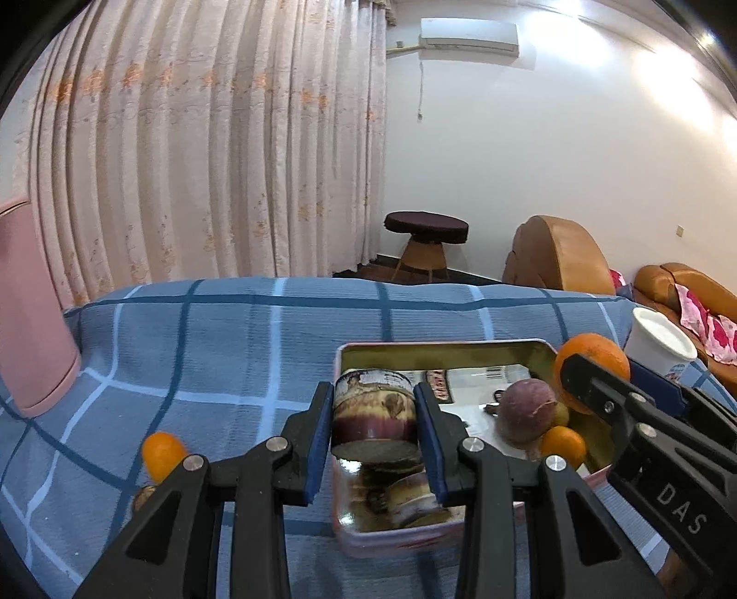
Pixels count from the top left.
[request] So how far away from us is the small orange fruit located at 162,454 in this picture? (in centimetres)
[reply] 13.0
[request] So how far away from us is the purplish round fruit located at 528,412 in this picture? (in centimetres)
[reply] 16.6
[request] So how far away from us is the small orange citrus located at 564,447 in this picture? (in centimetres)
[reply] 14.8
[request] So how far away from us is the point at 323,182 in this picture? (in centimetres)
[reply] 160.6
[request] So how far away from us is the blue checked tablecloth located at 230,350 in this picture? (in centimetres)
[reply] 24.4
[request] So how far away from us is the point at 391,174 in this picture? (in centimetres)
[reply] 225.3
